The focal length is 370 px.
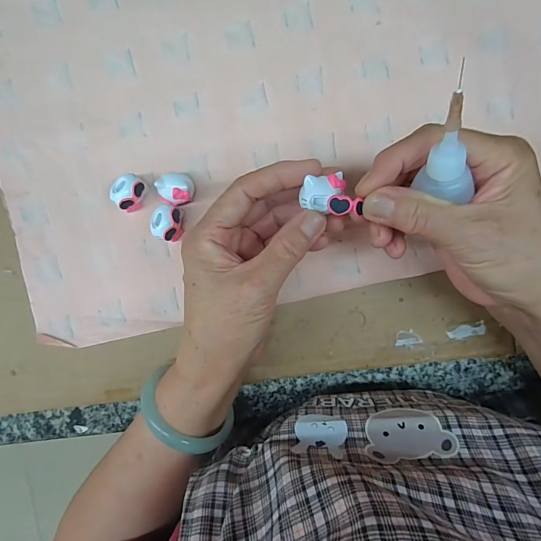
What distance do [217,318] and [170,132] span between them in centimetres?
15.7

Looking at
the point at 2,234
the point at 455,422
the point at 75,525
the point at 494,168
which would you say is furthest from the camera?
the point at 2,234

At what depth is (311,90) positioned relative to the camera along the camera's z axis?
281 millimetres

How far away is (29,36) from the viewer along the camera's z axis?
277 mm

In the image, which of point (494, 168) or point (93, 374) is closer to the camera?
point (494, 168)

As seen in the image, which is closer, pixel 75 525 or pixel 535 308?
pixel 535 308

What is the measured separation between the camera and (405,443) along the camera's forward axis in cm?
21.5

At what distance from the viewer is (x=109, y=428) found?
29.5cm

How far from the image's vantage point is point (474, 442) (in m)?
0.212

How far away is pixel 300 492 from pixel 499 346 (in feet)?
0.674

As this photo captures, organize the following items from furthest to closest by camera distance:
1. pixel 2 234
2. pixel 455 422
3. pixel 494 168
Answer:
pixel 2 234 > pixel 455 422 > pixel 494 168

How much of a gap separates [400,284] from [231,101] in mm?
185

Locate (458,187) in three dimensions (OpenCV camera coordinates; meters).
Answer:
(0.093, -0.040, 0.191)

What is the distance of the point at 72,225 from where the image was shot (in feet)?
0.919

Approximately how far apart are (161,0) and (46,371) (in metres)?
0.291

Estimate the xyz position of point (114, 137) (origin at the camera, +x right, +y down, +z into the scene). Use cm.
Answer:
(-11.5, -9.6, 27.7)

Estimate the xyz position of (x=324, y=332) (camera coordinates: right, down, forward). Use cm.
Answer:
(4.2, 5.0, 28.8)

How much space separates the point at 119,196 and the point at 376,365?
0.745 feet

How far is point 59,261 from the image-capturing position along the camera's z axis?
0.926ft

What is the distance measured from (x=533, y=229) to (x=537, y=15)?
0.632ft

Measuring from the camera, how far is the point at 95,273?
0.929 ft

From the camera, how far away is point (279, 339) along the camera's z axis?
288mm

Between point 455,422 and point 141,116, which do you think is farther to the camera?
point 141,116
